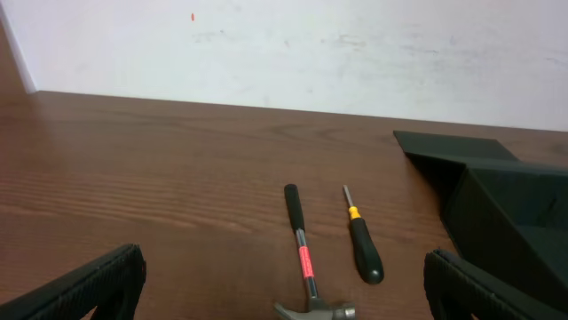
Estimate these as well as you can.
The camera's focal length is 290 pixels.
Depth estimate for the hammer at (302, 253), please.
About 28.4 centimetres.
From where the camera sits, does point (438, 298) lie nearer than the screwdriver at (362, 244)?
Yes.
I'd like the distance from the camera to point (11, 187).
About 36.2 centimetres.
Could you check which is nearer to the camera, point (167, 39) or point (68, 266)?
Point (68, 266).
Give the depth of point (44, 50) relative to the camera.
About 58.4 centimetres.
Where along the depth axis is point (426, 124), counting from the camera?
About 58.9 centimetres.
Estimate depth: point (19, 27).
About 56.7 centimetres.
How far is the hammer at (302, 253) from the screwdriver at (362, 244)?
About 6.4 centimetres.
